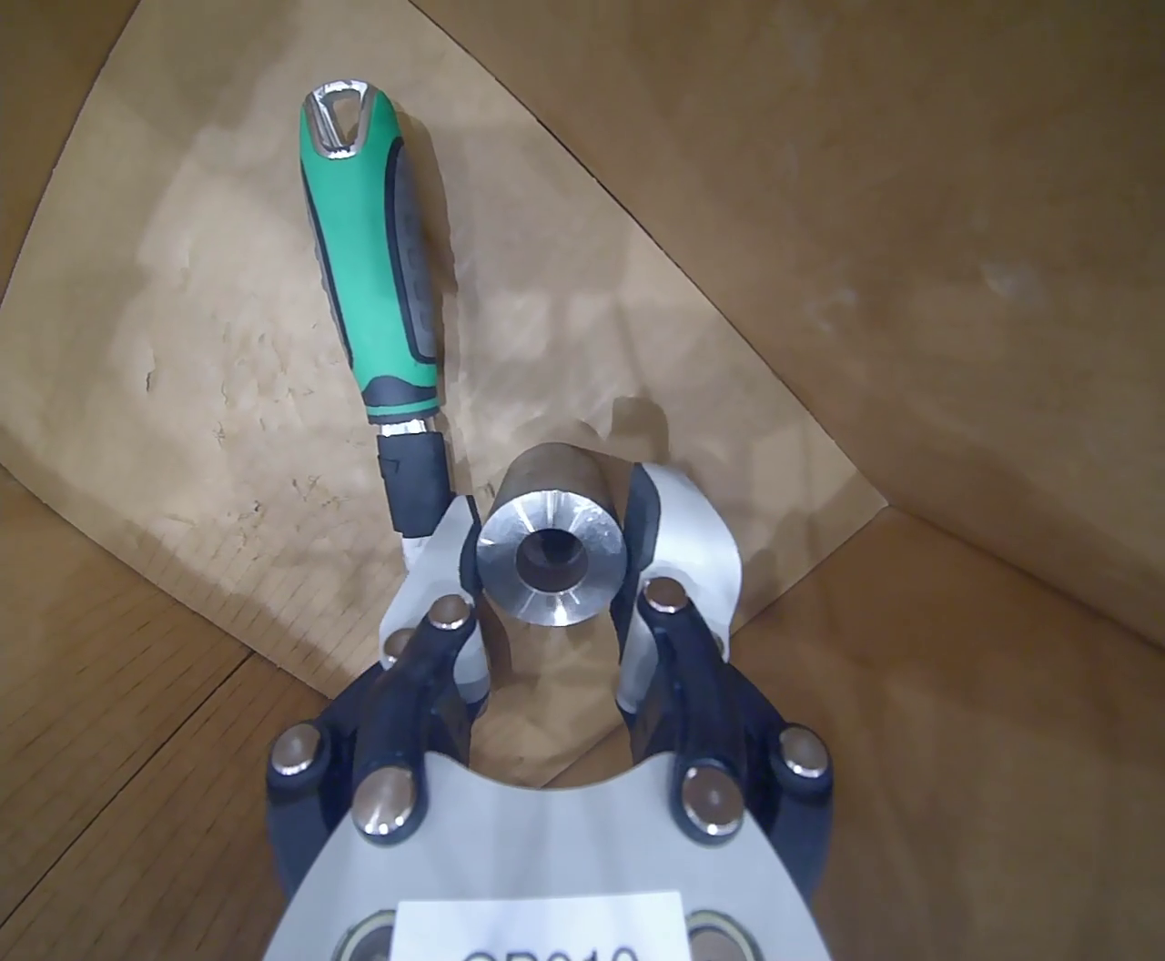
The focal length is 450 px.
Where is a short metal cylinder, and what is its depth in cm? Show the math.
Location: (552, 551)
Opposite edges: (477, 555), (616, 518)
Apparent size = sqrt((616 - 477)**2 + (555 - 518)**2) = 144 px
Real size ~ 3.5 cm
Distance from the camera = focal length * real size / apparent size = 450 * 3.5 / 144 = 10.9 cm
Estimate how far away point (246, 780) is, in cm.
14.9
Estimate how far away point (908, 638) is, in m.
0.13
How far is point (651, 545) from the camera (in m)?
0.10
